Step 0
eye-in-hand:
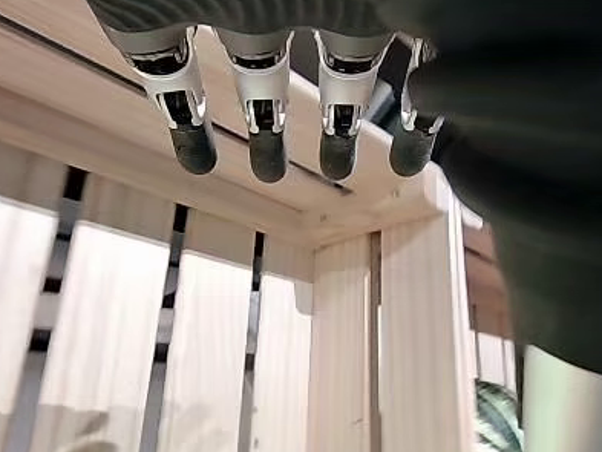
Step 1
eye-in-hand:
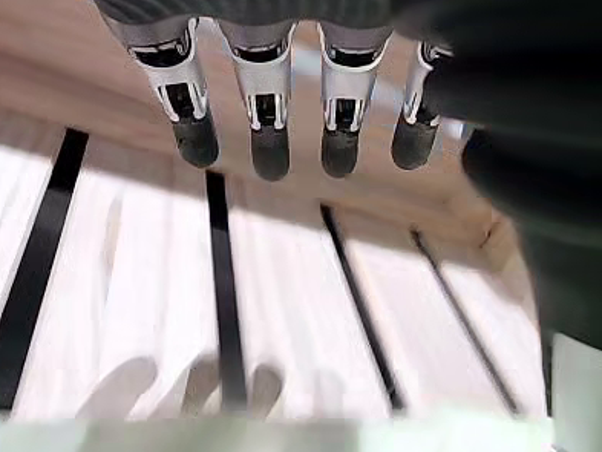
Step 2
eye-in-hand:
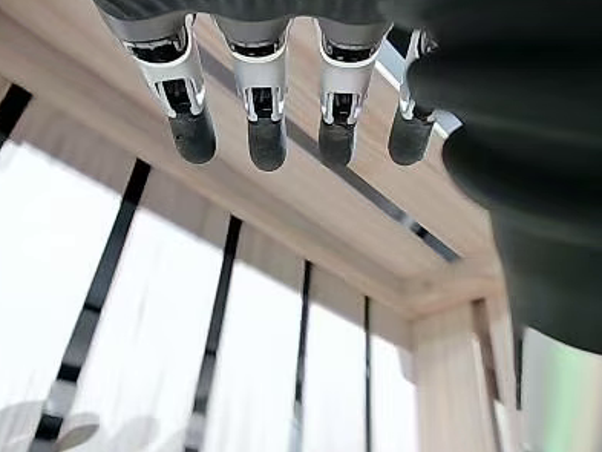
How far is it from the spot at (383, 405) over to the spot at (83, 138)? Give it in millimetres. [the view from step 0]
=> approx. 283 mm
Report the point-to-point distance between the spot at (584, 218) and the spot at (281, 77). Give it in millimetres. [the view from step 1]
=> approx. 98 mm
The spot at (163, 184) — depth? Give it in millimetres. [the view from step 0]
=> approx. 359 mm
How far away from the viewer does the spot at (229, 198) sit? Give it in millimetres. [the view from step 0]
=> approx. 383 mm
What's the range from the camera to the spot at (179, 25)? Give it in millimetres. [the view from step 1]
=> approx. 105 mm
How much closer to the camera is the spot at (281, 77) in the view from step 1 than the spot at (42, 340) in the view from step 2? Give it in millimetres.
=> 105 mm
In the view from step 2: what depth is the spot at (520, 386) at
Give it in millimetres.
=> approx. 83 mm
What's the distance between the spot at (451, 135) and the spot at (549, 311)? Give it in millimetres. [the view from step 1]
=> approx. 294 mm
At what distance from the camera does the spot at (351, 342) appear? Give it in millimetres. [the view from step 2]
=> approx. 409 mm
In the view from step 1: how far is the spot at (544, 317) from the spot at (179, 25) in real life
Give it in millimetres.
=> approx. 90 mm
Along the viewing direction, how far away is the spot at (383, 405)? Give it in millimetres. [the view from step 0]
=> approx. 353 mm
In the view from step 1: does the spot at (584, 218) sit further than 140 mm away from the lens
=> no
